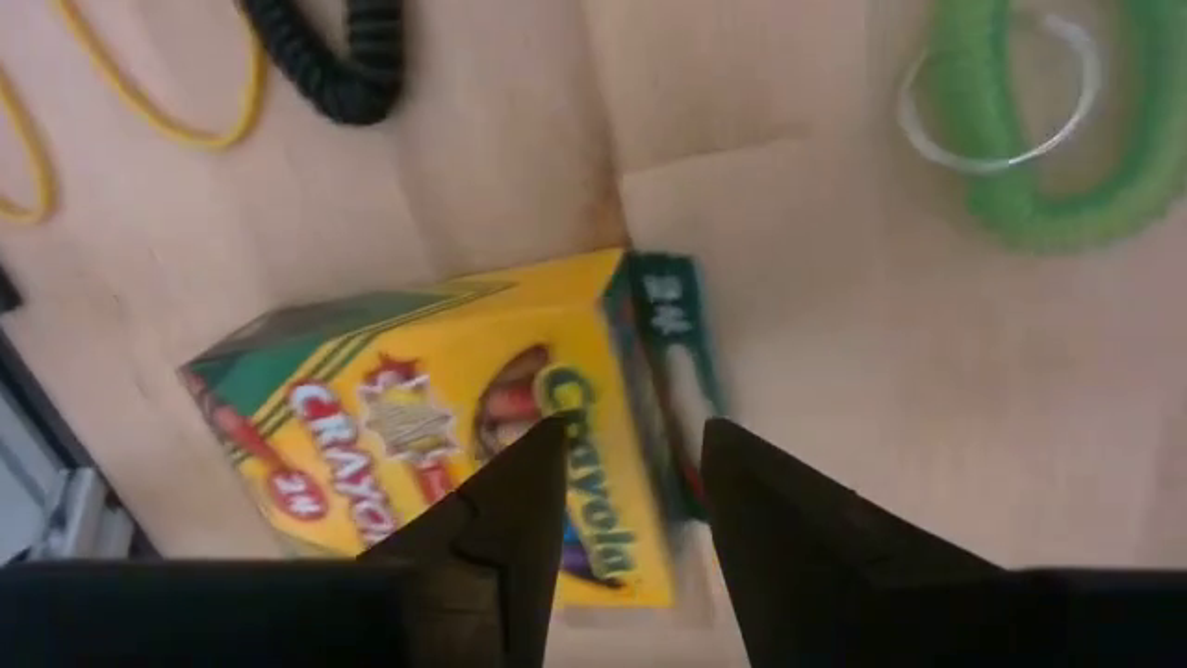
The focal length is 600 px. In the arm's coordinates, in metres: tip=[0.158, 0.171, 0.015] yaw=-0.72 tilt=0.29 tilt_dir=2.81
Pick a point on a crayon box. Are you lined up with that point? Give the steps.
Crayon box: at (455, 418)
Where the gripper would land: (647, 437)
Offset right in the image ~ -0.037 m
Offset up in the image ~ 0.000 m
Image right, in the arm's axes = (cos(yaw), sin(yaw)) = (cos(-0.72), sin(-0.72)) = (0.752, -0.659)
Image up, in the arm's axes = (-sin(yaw), cos(yaw)) = (0.659, 0.752)
Move = offset right * image right + offset up * image up = -0.037 * (0.752, -0.659) + 0.000 * (0.659, 0.752) = (-0.028, 0.024) m
Target = tip + move = (0.158, 0.171) + (-0.028, 0.024) = (0.130, 0.195) m
Length of the move = sqrt((-0.028)**2 + 0.024**2) = 0.037 m
Lined up (within 0.02 m)? 0.037 >= 0.02, so no
